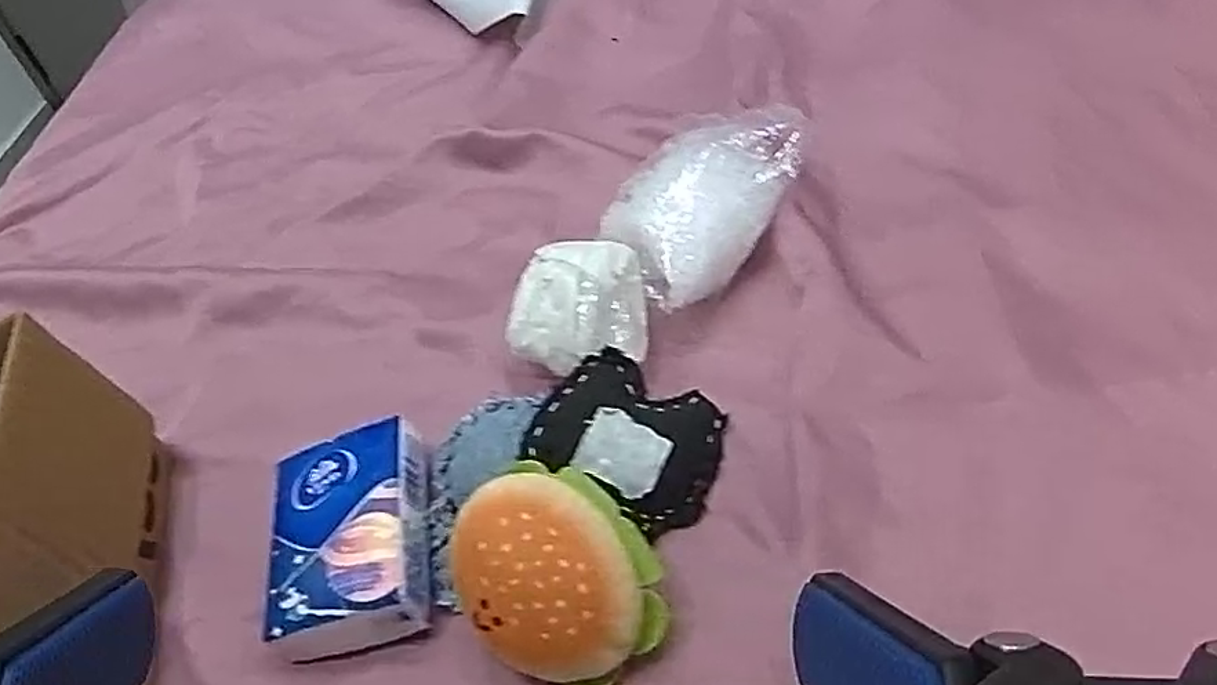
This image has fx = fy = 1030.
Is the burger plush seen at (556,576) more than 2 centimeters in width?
yes
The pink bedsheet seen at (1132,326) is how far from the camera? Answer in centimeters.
about 28.3 centimeters
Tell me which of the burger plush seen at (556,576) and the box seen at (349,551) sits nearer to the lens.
the burger plush
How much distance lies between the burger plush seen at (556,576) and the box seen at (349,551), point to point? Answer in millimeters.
about 80 millimeters
